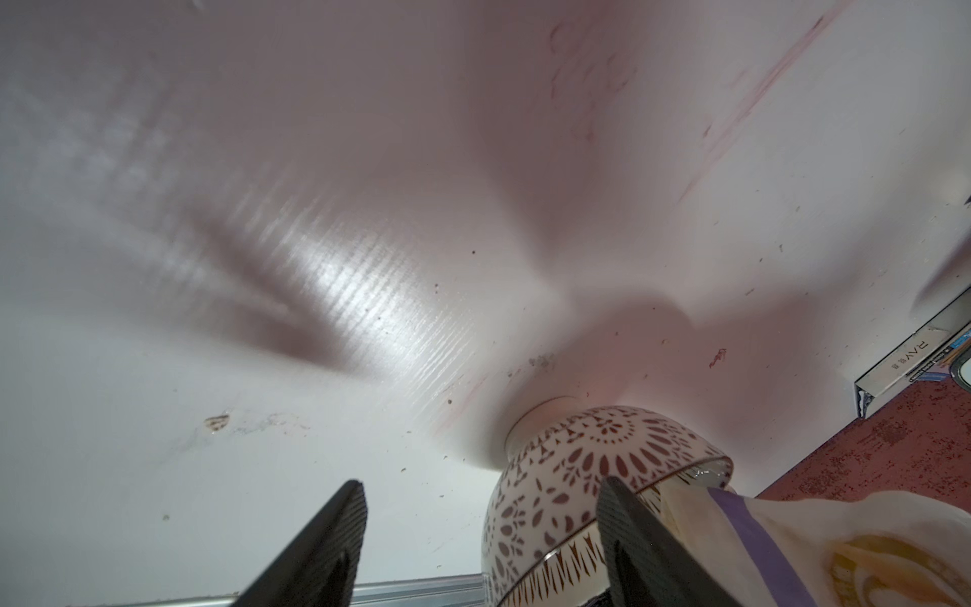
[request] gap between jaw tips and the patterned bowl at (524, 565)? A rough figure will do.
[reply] Estimated at 3 cm.
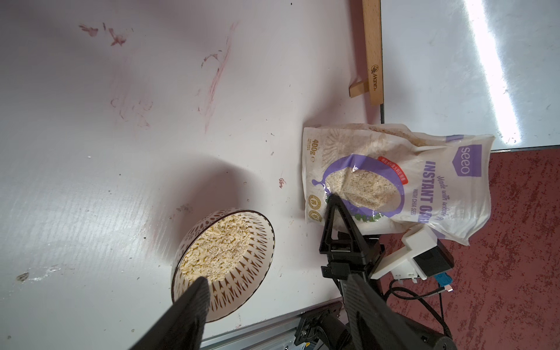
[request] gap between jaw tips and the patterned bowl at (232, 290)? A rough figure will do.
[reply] Estimated at 17 cm.
